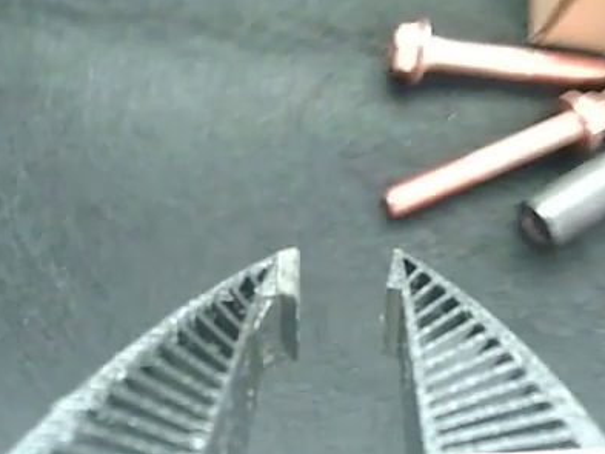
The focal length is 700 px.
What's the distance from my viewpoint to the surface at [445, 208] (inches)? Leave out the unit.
8.3

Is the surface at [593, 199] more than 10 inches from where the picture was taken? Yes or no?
no

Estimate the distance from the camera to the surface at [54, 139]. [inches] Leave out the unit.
8.1

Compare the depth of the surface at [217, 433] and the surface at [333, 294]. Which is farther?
surface at [333, 294]

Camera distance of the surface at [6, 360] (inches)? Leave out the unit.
7.7

